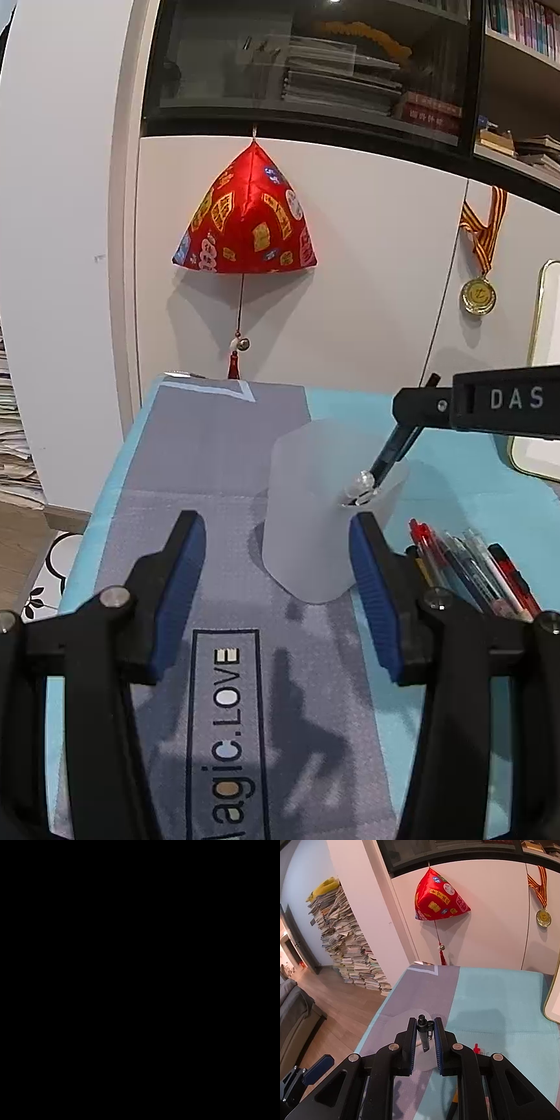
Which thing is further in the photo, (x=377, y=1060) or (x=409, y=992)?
(x=409, y=992)

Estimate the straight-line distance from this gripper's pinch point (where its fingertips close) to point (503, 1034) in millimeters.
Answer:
173

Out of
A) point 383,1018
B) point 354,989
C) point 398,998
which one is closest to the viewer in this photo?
point 383,1018

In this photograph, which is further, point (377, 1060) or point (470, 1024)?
point (470, 1024)

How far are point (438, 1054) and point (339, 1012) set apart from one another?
4.742 ft

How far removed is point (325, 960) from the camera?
2214mm

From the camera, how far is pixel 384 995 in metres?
1.175

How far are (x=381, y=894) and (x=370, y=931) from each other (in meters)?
0.228

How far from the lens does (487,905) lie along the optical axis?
37.6 cm

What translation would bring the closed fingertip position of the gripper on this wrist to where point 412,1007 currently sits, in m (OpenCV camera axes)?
(-0.024, 0.023, 0.181)

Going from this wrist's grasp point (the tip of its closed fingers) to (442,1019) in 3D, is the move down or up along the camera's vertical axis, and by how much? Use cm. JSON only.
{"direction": "down", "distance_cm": 3.8}

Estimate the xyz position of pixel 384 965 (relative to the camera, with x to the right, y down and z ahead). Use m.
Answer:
(-0.215, -0.090, 0.780)

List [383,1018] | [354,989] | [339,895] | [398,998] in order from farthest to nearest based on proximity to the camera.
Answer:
[354,989]
[339,895]
[398,998]
[383,1018]

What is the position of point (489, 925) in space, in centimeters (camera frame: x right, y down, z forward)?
(26.3, -21.2, 42.7)

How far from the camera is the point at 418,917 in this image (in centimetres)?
46.8

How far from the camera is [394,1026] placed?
28.2 cm

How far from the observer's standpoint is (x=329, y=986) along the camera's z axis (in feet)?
5.620

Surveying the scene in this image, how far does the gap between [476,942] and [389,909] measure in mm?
390

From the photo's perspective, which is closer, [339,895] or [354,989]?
[339,895]

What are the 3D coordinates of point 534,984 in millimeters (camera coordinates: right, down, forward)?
(286, 7, 241)

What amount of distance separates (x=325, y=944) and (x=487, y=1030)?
1.514 m

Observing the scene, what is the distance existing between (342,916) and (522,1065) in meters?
1.104

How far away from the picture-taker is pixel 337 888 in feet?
2.789

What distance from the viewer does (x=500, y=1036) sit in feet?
0.639

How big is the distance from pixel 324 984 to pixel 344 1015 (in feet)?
3.776

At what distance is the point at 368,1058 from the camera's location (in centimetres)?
6.9

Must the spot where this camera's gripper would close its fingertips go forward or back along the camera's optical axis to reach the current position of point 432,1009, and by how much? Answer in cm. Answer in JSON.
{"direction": "forward", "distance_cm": 16.3}
